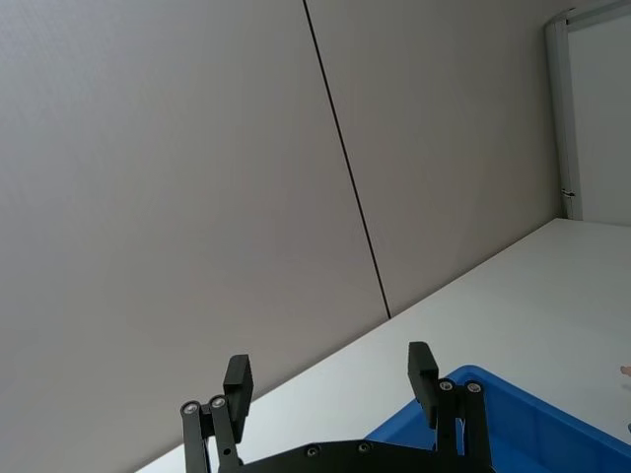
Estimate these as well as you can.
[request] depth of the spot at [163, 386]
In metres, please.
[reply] 0.474 metres
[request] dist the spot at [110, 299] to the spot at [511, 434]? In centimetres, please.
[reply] 42.5 centimetres
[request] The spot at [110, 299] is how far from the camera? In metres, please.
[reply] 0.431 metres
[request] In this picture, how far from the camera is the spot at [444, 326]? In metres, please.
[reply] 0.544 metres
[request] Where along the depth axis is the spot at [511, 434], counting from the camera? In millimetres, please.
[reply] 340 millimetres
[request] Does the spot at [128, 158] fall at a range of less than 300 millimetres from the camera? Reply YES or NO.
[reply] NO
